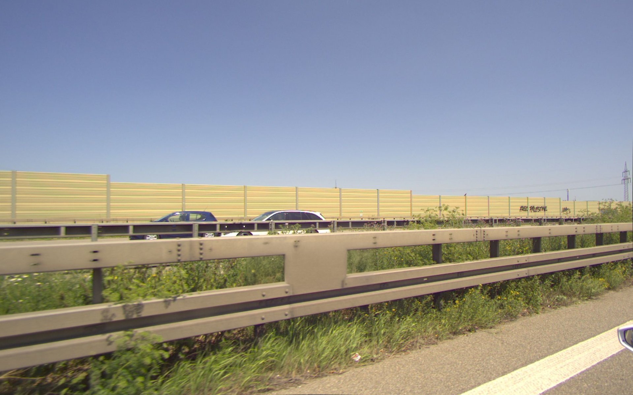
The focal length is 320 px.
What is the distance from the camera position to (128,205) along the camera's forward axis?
23693 millimetres

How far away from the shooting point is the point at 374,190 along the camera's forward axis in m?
35.7

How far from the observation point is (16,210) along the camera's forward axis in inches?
810

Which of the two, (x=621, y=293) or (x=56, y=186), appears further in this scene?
(x=56, y=186)

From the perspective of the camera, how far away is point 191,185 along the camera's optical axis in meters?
26.0

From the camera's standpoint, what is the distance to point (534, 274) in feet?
18.5

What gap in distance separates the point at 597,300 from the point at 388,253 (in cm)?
343

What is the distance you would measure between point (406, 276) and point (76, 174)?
84.0ft

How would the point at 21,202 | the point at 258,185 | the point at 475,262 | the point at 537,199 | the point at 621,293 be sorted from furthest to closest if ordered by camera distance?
the point at 537,199 > the point at 258,185 > the point at 21,202 > the point at 621,293 > the point at 475,262

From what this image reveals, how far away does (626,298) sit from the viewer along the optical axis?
17.3ft

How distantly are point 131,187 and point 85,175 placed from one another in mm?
2864

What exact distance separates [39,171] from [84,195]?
2.84 meters

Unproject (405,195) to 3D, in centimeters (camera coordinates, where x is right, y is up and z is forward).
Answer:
(1010, 54, 3805)

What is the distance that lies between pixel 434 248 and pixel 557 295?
203cm

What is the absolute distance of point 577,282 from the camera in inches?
216

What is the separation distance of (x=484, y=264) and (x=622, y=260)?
200 inches

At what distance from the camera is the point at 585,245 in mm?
6668

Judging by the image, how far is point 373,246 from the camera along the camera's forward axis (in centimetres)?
371

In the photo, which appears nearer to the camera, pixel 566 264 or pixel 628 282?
pixel 566 264

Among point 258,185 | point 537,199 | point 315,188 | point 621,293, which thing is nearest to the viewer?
point 621,293

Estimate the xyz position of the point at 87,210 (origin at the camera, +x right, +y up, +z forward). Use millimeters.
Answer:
(-15989, -726, 22428)

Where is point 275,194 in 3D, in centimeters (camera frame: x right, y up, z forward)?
(-395, 48, 2964)

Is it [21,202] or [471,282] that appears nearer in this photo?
[471,282]
